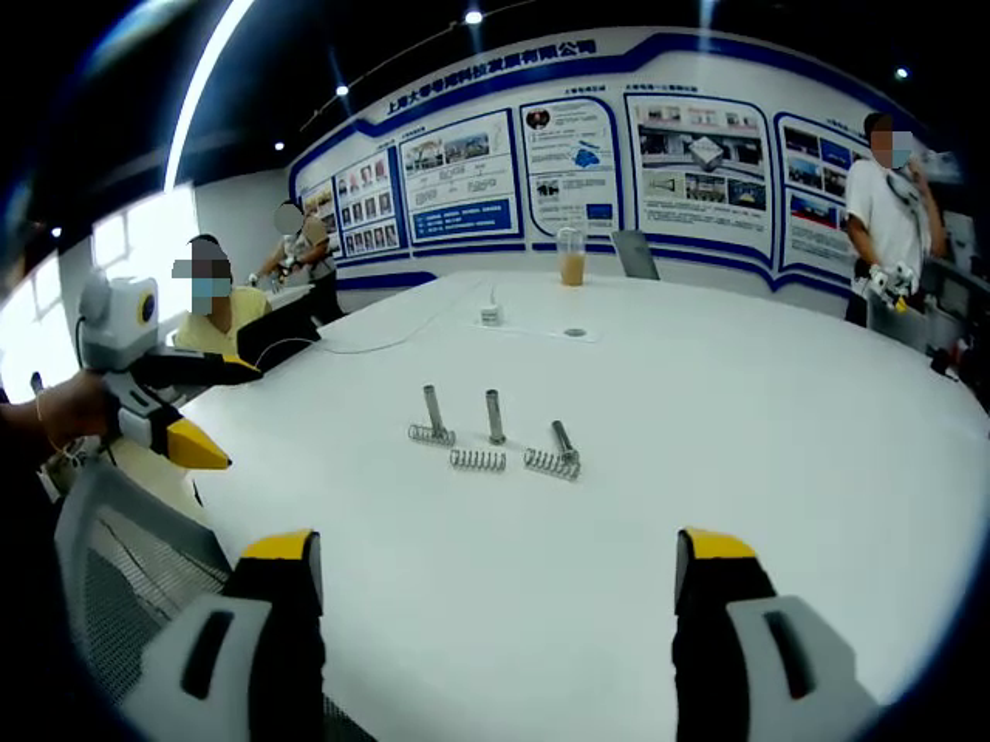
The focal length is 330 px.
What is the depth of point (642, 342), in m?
0.522
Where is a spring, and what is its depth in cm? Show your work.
Location: (475, 459)
Edge pixels: (450, 458), (504, 461)
Apparent span = √((504 − 450)² + (461 − 458)²) = 54 px
Actual span ≈ 5.2 cm
Distance = focal length × actual span / apparent span = 330 × 5.2 / 54 = 31.8 cm
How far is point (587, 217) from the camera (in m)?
1.993
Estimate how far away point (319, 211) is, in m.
3.299
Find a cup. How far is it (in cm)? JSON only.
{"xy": [568, 238], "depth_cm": 85.3}
